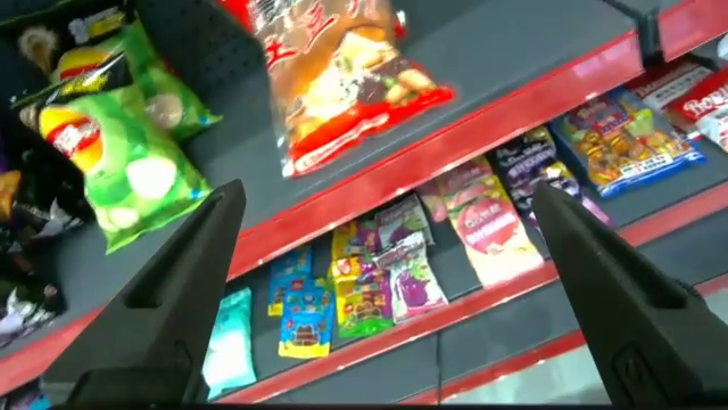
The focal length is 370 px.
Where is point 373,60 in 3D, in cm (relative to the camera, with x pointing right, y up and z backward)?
(0.9, 13.8, -34.0)

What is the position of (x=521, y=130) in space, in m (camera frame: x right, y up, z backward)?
(0.143, 0.076, -0.343)

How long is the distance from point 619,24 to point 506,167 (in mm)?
441

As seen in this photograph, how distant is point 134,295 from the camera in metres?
0.08

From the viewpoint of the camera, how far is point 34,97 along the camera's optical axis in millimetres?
404

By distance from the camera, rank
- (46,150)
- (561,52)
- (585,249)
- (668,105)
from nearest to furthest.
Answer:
(585,249)
(561,52)
(46,150)
(668,105)

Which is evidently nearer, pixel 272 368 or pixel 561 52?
pixel 561 52

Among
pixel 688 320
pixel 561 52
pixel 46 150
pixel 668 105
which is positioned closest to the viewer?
pixel 688 320

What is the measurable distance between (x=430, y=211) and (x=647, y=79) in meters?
0.48

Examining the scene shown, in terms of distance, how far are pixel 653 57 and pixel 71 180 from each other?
73.3 cm

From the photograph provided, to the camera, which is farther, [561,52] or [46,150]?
[46,150]

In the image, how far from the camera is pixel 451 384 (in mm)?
965

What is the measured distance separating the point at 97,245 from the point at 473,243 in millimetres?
585

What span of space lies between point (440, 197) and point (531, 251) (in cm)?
20.2

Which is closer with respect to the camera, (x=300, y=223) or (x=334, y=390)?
(x=300, y=223)

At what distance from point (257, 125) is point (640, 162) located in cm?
62.0

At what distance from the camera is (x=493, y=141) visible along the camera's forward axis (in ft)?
1.13

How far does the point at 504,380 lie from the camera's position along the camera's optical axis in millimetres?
987

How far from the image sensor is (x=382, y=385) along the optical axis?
101.5 centimetres

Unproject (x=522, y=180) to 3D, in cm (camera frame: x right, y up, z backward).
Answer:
(30.3, 6.4, -72.1)

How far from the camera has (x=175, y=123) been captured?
50.5 cm

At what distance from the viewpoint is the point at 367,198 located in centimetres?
36.8

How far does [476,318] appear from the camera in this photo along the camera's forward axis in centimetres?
100.3
